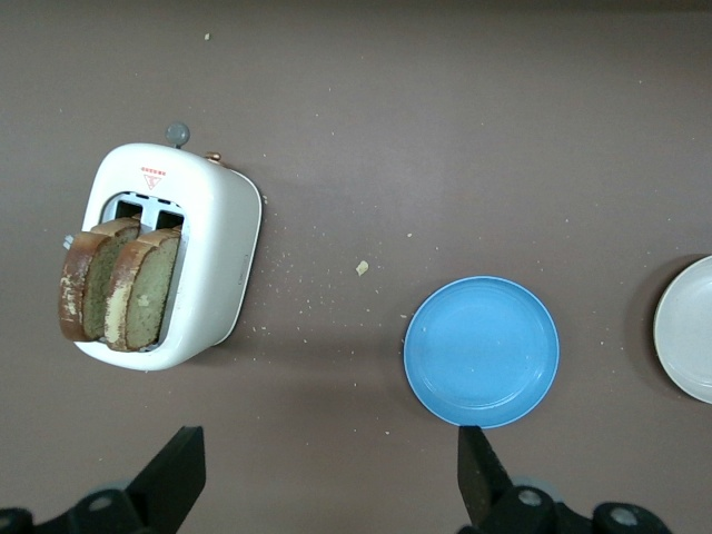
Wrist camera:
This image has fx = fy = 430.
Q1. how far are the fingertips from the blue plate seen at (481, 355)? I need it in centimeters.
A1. 43.9

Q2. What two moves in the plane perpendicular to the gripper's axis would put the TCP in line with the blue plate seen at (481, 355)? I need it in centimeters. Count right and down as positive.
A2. [17.0, 8.3]

